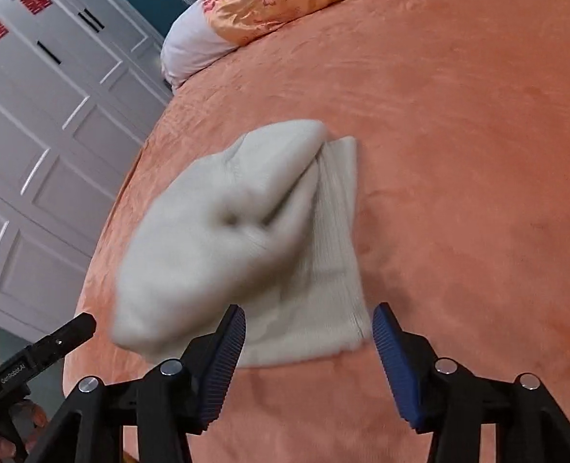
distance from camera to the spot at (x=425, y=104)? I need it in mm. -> approx. 279 millimetres
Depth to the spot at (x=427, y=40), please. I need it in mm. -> approx. 341 millimetres
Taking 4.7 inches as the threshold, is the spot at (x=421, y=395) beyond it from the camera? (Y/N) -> N
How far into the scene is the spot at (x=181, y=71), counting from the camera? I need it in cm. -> approx. 100.2 centimetres
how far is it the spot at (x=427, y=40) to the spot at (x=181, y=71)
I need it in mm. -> approx. 972 millimetres
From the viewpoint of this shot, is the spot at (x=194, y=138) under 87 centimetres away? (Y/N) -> Y
